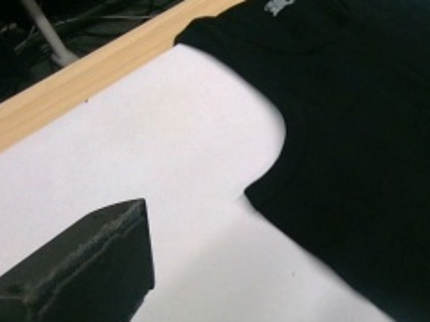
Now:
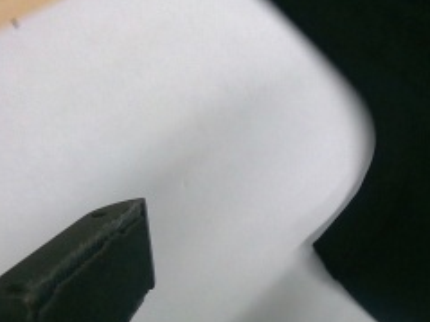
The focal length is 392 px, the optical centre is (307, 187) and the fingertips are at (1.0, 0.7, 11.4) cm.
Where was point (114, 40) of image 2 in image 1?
[139, 102]
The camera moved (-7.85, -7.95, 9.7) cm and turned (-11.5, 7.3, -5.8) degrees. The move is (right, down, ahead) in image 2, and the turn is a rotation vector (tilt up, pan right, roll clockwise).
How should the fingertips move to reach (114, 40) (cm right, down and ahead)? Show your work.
Match in image 1: (139, 102)
Lens distortion: small
Corrected for the turn = (139, 102) rotated by (11.5, -7.3, 5.8) degrees = (76, -17)
Disparity in y = -17 - 40 = -57 px
Pixels from centre = -17 - 187 = -204 px
Depth = (focal length × move down - pixels from centre × move ahead) / disparity = (392 × (-7.95) - (-204) × 9.7) / (-57) = (-3116.4 - (-1978.8)) / (-57) = -1137.6 / (-57) = 20.0 cm
Right of the camera ≈ -10.0 cm
Down from the camera ≈ -7.6 cm
Offset = (right, down, depth) - fingertips = (-10.0, -7.6, 20.0) - (1.0, 0.7, 11.4) = (-11.0, -8.3, 8.6) cm
Between the fingers? no
